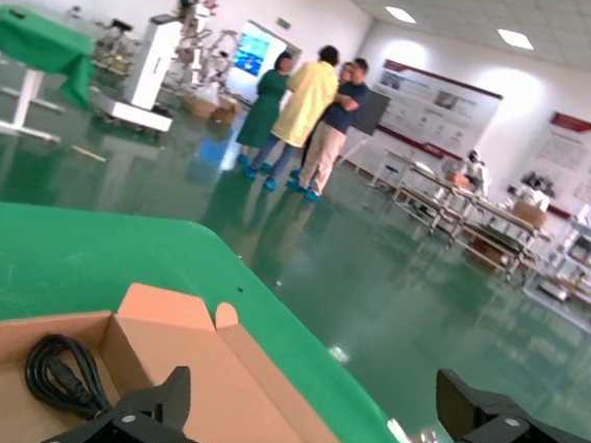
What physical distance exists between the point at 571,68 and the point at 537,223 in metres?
2.313

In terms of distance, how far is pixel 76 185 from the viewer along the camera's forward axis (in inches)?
100.82

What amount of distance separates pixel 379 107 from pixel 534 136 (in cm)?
207.7

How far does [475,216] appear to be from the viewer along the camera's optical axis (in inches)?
199.05

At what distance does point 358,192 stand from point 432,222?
3.522 ft

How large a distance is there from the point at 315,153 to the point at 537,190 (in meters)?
2.544

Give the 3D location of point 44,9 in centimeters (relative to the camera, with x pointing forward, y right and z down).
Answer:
(496.5, -308.0, -260.5)

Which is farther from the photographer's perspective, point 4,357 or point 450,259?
point 450,259

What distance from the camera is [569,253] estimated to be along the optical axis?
415.6cm

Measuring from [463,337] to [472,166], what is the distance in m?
2.918

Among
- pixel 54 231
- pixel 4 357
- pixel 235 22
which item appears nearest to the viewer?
pixel 4 357

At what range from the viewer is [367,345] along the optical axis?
2.187 meters

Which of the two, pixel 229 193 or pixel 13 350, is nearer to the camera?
pixel 13 350

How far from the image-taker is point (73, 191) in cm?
245.9

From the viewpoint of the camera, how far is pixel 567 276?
4.248m

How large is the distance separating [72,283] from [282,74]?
4045mm

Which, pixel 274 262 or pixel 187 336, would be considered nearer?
pixel 187 336

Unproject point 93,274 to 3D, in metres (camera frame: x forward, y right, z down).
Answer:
(0.592, -0.295, 0.077)

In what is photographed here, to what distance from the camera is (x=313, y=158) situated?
4328 millimetres

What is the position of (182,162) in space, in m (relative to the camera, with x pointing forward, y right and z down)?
(3.760, -1.046, -0.545)

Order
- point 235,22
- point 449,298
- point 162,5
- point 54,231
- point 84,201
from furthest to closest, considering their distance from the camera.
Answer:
point 235,22 → point 162,5 → point 449,298 → point 84,201 → point 54,231

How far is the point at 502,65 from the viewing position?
18.267 ft

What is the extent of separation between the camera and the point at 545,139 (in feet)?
16.429
